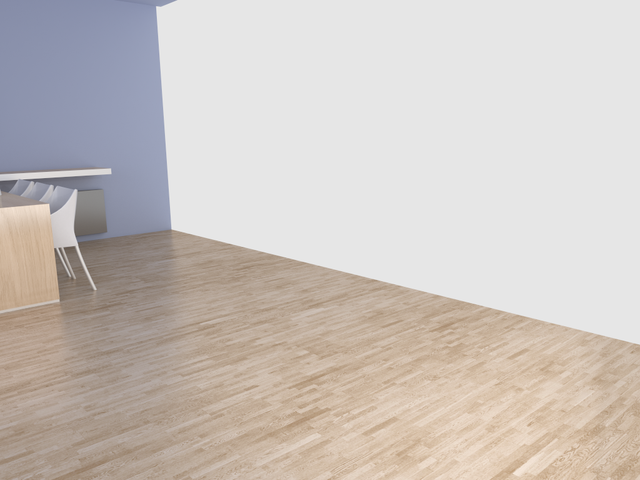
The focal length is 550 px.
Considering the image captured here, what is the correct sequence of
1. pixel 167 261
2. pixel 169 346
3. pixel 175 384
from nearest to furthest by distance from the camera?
pixel 175 384
pixel 169 346
pixel 167 261

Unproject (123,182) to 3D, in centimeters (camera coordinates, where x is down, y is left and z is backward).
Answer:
(-68, 234, -661)

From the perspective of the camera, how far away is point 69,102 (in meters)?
6.09

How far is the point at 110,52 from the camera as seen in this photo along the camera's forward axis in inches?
249

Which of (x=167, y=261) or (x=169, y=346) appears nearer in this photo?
(x=169, y=346)

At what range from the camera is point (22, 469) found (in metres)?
1.99

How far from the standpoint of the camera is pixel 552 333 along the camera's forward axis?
3228 mm

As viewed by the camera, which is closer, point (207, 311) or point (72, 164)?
point (207, 311)

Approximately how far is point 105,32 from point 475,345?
17.8ft

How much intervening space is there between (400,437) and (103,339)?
1.94m

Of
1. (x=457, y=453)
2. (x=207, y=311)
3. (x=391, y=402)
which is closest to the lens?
(x=457, y=453)

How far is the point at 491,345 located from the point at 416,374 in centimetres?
60

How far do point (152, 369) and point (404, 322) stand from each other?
1.53m

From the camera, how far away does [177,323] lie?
139 inches

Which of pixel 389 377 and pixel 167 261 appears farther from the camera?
pixel 167 261

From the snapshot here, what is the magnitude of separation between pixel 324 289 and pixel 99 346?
169cm

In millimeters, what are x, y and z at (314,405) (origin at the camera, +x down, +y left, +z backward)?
(723, 26, -2423)

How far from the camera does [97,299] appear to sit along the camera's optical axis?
4.07m

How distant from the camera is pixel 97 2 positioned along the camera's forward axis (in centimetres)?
615

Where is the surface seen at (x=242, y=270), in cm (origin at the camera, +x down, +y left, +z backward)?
(27, 68, -488)

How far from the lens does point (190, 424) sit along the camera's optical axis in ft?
7.48

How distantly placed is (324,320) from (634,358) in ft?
5.67

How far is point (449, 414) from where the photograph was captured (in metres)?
2.33
